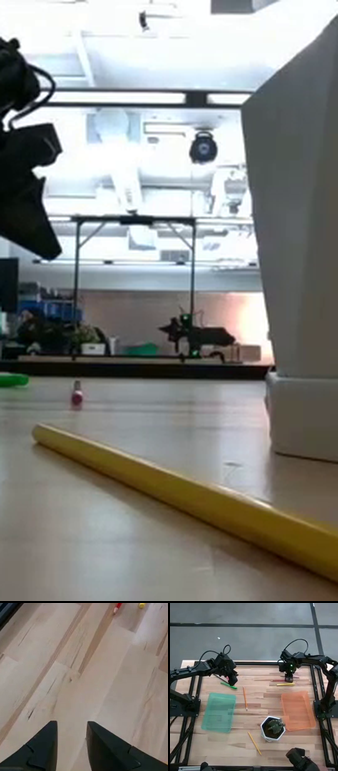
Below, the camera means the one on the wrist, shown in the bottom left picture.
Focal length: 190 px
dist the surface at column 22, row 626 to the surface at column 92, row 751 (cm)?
25.2 cm
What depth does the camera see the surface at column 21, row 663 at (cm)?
26.4 cm
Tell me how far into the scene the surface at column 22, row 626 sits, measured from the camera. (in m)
0.290 m
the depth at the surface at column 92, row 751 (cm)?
9.5 cm
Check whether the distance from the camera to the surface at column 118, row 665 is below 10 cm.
Nope
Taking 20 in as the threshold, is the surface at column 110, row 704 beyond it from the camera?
Nope
